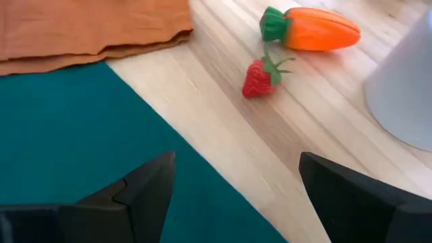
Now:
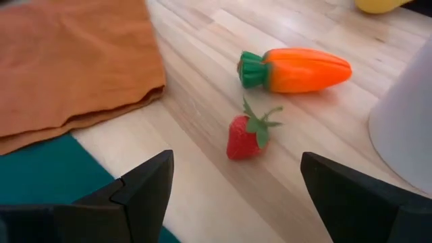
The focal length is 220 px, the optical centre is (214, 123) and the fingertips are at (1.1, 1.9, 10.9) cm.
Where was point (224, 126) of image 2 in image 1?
[241, 72]
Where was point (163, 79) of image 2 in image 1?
[190, 24]
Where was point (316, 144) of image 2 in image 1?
[318, 94]
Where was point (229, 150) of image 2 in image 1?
[245, 88]
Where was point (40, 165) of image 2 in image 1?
[80, 84]
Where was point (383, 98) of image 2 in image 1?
[380, 63]
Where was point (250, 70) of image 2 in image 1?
[272, 23]
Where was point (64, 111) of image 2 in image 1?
[100, 41]
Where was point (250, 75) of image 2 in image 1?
[271, 28]
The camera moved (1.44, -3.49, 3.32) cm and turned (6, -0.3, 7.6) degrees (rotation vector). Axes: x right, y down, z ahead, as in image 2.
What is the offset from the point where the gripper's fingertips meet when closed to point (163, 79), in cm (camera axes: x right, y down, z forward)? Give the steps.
Match in image 1: (190, 24)
Lens distortion: small
Without the rotation = (190, 24) rotated by (-6, 0.3, -7.6) degrees = (181, 54)
Shift in y = 54 - 79 = -25 px
Pixels from centre = 54 - 123 = -69 px
Depth = (focal length · move down - pixels from centre · move ahead) / shift = (220 · (-3.49) - (-69) · 3.32) / (-25) = (-767.8 - (-229.08)) / (-25) = -538.72 / (-25) = 21.5 cm
Right of the camera = (x - centre x) · depth / focal length = (163 - 214) · 21.5 / 220 = -5.0 cm
Down from the camera = (y - centre y) · depth / focal length = (79 - 123) · 21.5 / 220 = -4.3 cm
Offset = (right, down, depth) - fingertips = (-5.0, -4.3, 21.5) - (1.1, 1.9, 10.9) = (-6.1, -6.2, 10.6) cm
Would closing now pinch that exact spot? no
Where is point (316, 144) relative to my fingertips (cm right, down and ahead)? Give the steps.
Match in image 1: (318, 94)
Lens distortion: small
Without the rotation = (318, 94) rotated by (-6, 0.3, -7.6) degrees = (315, 104)
Shift in y = 104 - 144 = -40 px
Pixels from centre = 104 - 123 = -19 px
Depth = (focal length · move down - pixels from centre · move ahead) / shift = (220 · (-3.49) - (-19) · 3.32) / (-40) = (-767.8 - (-63.08)) / (-40) = -704.72 / (-40) = 17.6 cm
Right of the camera = (x - centre x) · depth / focal length = (316 - 214) · 17.6 / 220 = 8.2 cm
Down from the camera = (y - centre y) · depth / focal length = (144 - 123) · 17.6 / 220 = 1.7 cm
Offset = (right, down, depth) - fingertips = (8.2, 1.7, 17.6) - (1.1, 1.9, 10.9) = (7.1, -0.2, 6.7) cm
Would closing now pinch that exact spot? no
